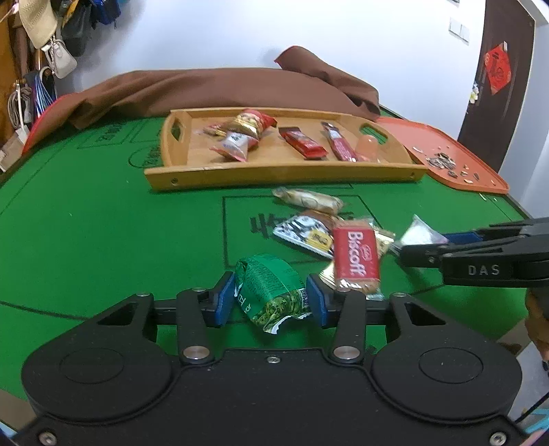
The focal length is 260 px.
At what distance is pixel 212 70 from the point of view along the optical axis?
49.4 centimetres

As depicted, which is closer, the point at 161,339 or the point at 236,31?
the point at 161,339

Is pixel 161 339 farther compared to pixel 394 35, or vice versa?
pixel 394 35

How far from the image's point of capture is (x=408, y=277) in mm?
194

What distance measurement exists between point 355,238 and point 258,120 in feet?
0.77

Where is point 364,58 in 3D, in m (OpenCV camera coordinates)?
(0.403, -0.698, 0.925)

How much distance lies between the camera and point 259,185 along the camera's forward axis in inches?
11.27

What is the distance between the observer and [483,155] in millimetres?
1445

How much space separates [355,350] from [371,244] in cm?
14.5

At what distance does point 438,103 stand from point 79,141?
152.8 centimetres

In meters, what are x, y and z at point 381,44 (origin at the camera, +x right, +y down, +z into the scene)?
(0.481, -0.772, 0.879)

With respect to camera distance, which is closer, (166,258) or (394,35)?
(166,258)

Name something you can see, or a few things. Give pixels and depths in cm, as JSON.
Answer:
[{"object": "green packet", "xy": [271, 292], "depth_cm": 13.1}]

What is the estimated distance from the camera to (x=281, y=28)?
81.3 cm

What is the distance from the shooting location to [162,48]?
0.78m

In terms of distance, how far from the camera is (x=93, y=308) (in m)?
0.14

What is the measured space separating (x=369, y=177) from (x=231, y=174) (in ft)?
0.58

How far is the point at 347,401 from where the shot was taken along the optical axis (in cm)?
4.3
